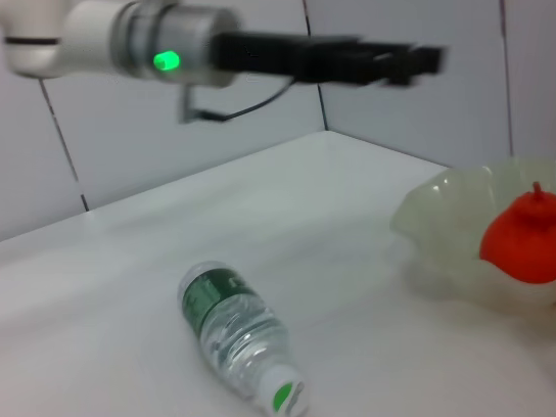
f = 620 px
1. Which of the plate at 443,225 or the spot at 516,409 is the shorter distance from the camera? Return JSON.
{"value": "spot at 516,409"}
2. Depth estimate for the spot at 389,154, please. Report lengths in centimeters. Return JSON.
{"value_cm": 85.8}
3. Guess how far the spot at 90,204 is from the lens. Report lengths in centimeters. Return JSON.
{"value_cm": 91.1}
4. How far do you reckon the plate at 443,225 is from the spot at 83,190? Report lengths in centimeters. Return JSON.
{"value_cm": 54.2}
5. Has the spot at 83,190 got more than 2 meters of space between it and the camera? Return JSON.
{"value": false}
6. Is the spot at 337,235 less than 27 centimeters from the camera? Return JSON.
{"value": false}
